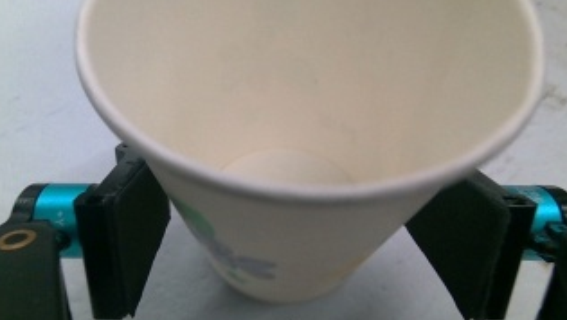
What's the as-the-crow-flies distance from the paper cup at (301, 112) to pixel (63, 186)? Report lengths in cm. 6.9 centimeters
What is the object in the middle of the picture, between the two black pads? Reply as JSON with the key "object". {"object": "paper cup"}
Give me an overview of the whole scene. A close-up view looks down into an empty paper cup with a rolled rim and a faint printed design on its side. Black gripper pads with bright blue-teal metal parts flank it on the left and right. The background is a plain, pale surface.
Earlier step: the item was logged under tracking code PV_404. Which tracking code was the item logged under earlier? PV_404
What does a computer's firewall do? It monitors network traffic and blocks connections that its rules don't allow.
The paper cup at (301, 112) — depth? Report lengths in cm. 11.8 centimeters
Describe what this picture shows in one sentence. An empty white paper cup sits between the two black jaws of a gripper, above a pale surface.
